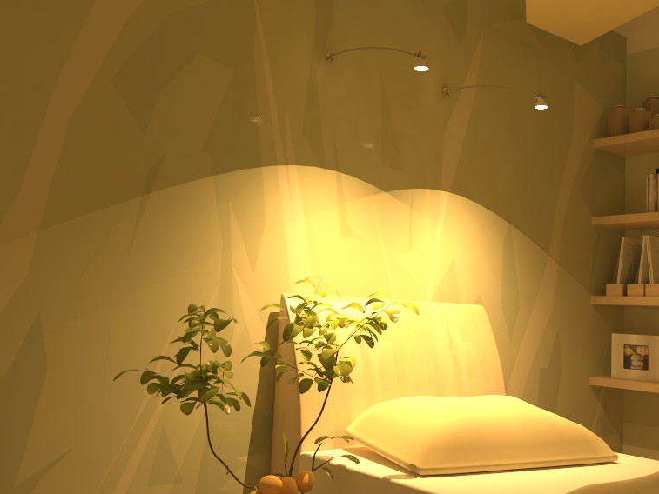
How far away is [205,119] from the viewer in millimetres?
2574

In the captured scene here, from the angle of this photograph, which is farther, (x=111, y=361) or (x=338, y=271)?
(x=338, y=271)

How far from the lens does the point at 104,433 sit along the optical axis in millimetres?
2336

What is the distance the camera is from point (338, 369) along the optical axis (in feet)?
7.36

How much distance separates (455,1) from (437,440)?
6.47 ft

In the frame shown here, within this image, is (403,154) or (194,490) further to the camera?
(403,154)

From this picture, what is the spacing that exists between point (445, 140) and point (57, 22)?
1.62m

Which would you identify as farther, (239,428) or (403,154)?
(403,154)

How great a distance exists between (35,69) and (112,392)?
0.98m

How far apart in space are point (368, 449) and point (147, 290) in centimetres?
90

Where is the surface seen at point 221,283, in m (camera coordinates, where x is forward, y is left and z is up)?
(2.59, 0.36, -0.12)

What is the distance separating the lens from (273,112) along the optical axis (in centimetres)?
274

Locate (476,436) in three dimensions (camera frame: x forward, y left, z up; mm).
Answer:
(2313, -442, -568)

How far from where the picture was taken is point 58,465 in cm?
225

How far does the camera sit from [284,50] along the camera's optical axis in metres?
2.77

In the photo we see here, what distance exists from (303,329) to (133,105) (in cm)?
88

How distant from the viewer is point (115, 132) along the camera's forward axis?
94.0 inches

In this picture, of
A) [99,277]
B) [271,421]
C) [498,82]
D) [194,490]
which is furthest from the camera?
[498,82]

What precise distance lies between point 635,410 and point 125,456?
2.68 m

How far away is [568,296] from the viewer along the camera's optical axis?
3.73m

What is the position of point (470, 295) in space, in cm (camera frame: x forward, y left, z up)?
(331, -61, -21)

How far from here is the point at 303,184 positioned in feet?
9.19

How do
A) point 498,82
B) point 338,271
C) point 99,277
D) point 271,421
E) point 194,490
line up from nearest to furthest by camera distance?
point 99,277
point 194,490
point 271,421
point 338,271
point 498,82
